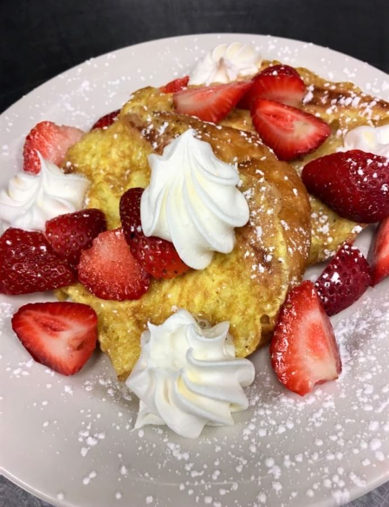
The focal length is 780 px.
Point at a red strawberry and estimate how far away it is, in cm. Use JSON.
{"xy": [304, 342], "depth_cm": 28.4}
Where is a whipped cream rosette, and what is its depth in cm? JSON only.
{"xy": [192, 201], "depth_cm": 28.9}
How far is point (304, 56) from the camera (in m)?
0.41
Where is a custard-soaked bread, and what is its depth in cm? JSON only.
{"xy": [228, 275], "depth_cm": 30.0}
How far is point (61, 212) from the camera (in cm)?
32.8
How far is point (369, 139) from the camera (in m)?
0.33
